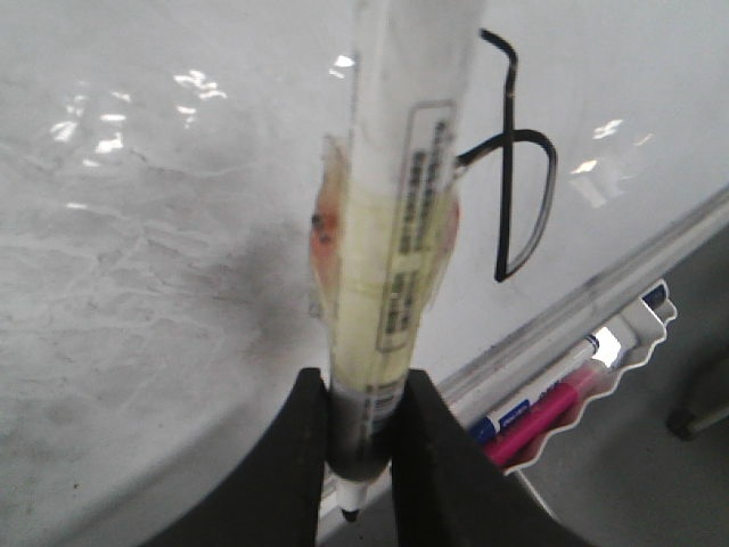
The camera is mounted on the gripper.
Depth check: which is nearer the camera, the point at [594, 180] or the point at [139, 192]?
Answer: The point at [139, 192]
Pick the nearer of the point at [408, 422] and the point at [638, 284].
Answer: The point at [408, 422]
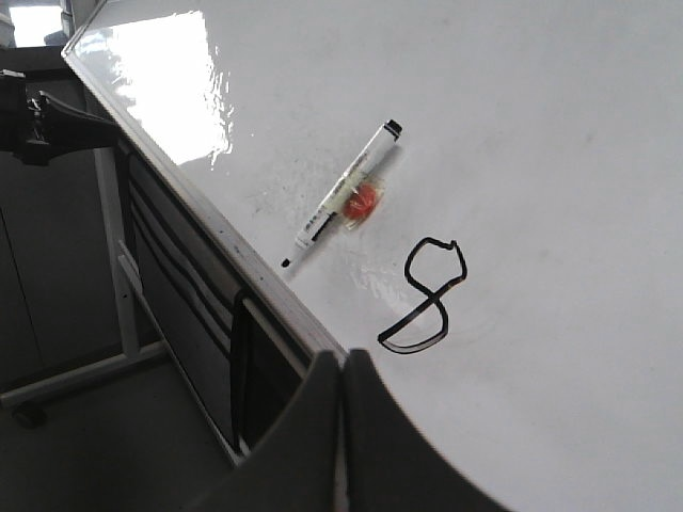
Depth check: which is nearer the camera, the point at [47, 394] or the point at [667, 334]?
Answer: The point at [667, 334]
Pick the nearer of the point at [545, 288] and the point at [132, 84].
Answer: The point at [545, 288]
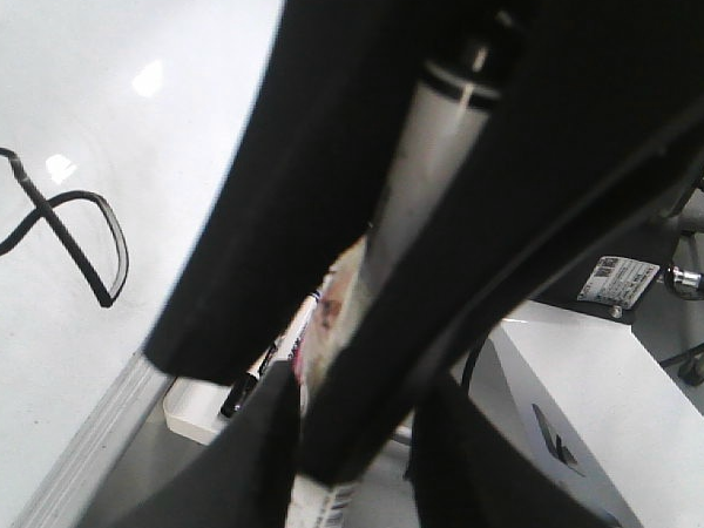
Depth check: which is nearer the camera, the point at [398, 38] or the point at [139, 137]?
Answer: The point at [398, 38]
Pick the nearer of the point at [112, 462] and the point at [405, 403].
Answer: The point at [405, 403]
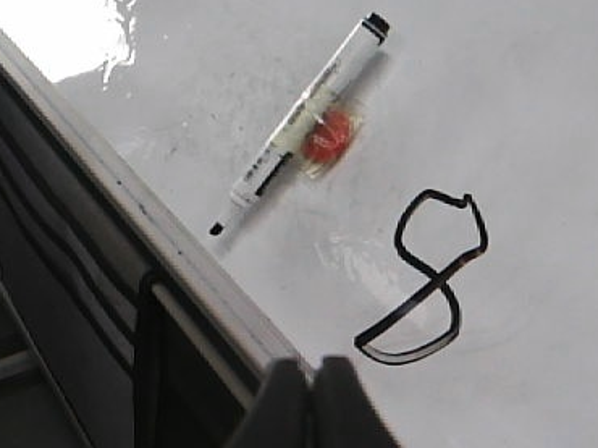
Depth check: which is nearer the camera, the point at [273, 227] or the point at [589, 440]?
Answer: The point at [589, 440]
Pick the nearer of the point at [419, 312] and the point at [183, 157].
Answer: The point at [419, 312]
